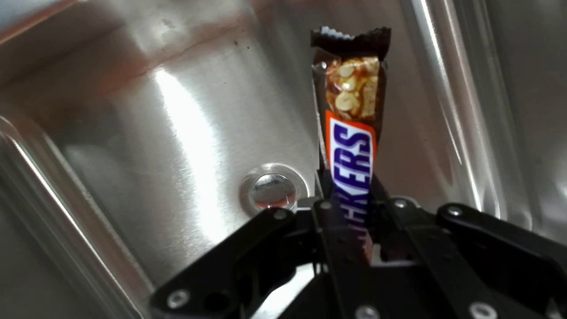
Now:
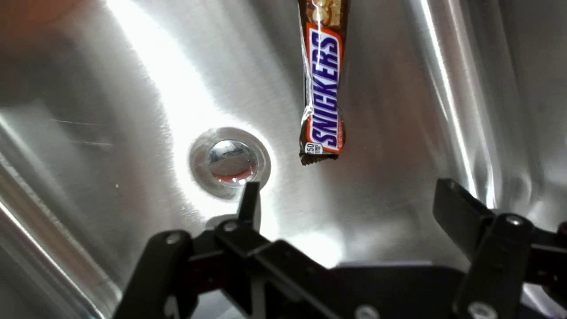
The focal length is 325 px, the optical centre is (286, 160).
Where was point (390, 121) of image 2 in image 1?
[412, 162]
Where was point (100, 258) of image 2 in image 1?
[151, 274]
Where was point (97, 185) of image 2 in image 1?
[155, 209]
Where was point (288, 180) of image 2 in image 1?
hidden
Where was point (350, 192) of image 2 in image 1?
hidden
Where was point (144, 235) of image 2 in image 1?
[190, 254]
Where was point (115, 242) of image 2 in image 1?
[166, 260]
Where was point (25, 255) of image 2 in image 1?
[91, 270]
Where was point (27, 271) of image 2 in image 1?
[92, 284]
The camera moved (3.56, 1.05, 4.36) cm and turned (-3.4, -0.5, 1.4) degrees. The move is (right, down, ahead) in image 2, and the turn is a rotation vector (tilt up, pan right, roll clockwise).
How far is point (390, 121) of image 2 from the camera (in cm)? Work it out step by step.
Match in image 1: (412, 162)
Lens distortion: small
With the camera's turn undone = (412, 162) rotated by (3.4, 0.5, -1.4) degrees = (415, 140)
Parallax in x = 415 − 390 = 25 px
Pixels from centre = 415 − 286 = 129 px
Depth = (focal length × move right − pixels from centre × move ahead) / parallax = (325 × 3.56 − 129 × 4.36) / 25 = (1157 − 562.44) / 25 = 594.56 / 25 = 23.8 cm
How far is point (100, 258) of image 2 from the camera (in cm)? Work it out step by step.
Match in image 1: (151, 274)
Lens distortion: small
With the camera's turn undone = (151, 274) rotated by (3.4, 0.5, -1.4) degrees = (159, 256)
Parallax in x = 159 − 100 = 59 px
Pixels from centre = 159 − 286 = -127 px
Depth = (focal length × move right − pixels from centre × move ahead) / parallax = (325 × 3.56 − (-127) × 4.36) / 59 = (1157 − (-553.72)) / 59 = 1710.72 / 59 = 29.0 cm
